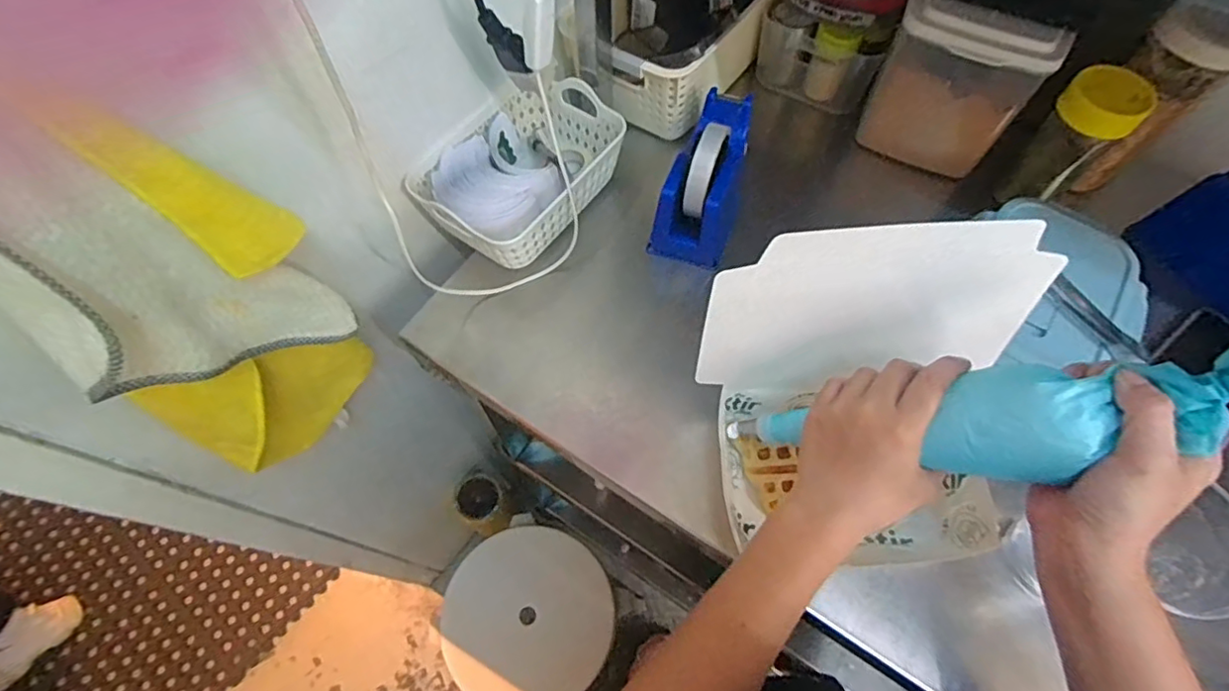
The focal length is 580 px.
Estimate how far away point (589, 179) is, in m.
0.574
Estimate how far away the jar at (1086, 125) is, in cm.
56.5
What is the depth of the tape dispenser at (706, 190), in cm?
58.3
